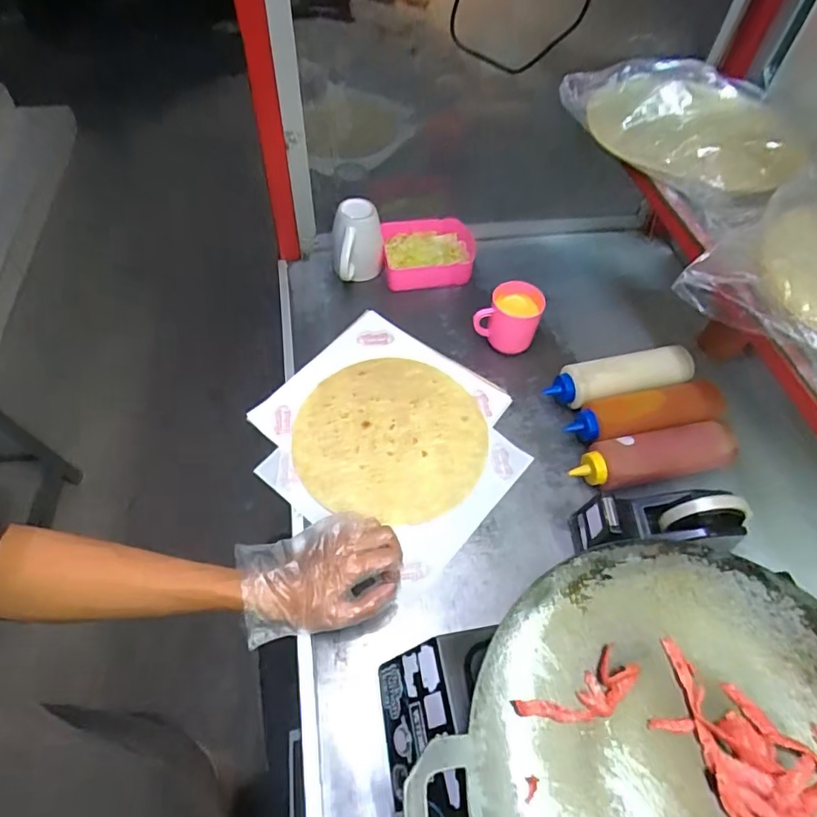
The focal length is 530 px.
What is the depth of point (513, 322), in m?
0.750
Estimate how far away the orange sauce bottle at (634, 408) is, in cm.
70.2
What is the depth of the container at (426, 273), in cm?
90.0
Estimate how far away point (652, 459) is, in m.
0.636
